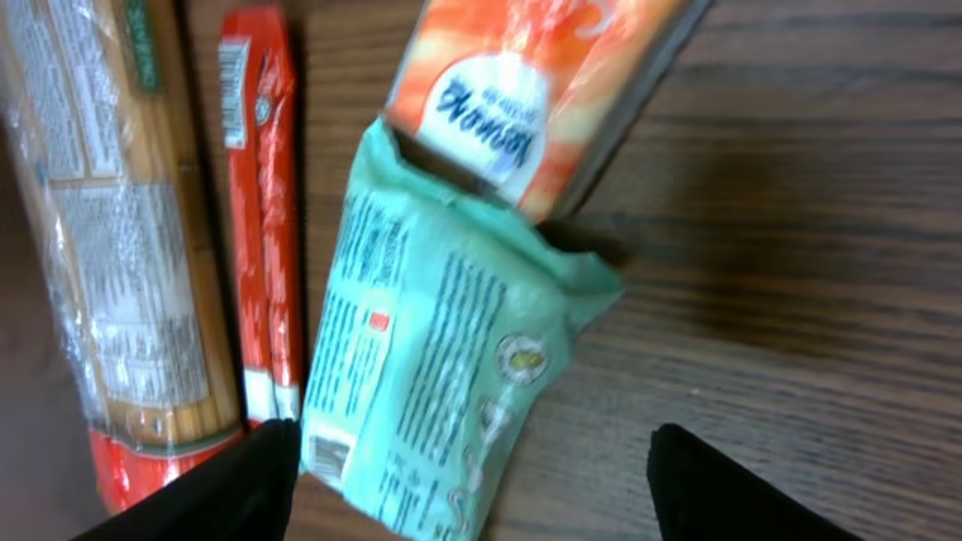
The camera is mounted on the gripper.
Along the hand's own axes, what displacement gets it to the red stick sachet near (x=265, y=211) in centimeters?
You'd move 7.0 centimetres to the left, 2.2 centimetres up and 8.1 centimetres forward.

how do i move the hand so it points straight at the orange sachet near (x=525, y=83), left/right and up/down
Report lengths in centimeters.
Slide 1.0 centimetres to the right and 6.4 centimetres up.

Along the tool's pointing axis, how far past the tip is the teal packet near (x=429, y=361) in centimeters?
Close to 3.4 centimetres.

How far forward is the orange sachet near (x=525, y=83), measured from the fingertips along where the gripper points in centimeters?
Something like 3.3 centimetres.

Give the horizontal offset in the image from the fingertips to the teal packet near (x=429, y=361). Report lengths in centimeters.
1.2 centimetres to the left to line up with the teal packet near (x=429, y=361).

